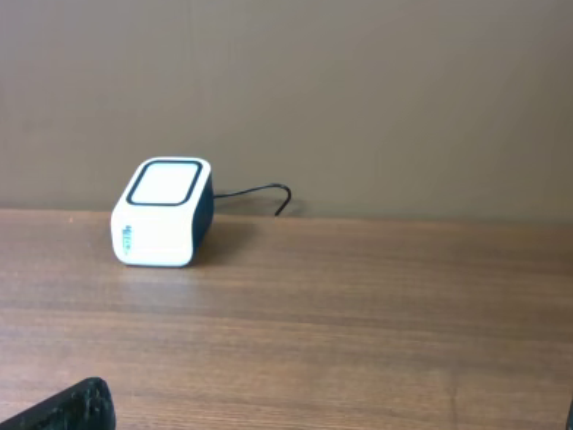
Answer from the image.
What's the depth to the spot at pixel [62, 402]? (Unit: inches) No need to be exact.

3 in.

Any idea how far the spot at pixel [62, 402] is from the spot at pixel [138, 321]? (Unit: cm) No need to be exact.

38 cm.

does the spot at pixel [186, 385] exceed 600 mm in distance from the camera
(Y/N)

N.

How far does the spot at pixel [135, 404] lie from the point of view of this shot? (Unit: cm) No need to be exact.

35 cm.

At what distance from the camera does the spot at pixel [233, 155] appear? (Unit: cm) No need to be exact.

64 cm.

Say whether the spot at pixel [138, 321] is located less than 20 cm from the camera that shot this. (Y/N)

N.

